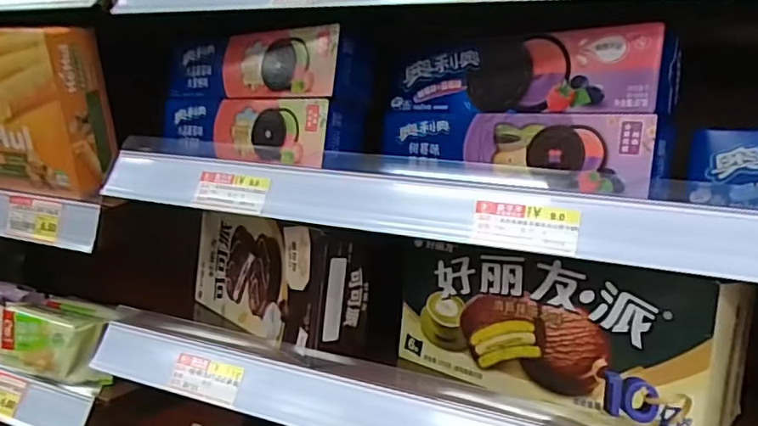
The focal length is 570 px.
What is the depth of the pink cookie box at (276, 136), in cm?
48.5
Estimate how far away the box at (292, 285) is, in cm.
52.1
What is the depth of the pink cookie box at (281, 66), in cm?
48.1
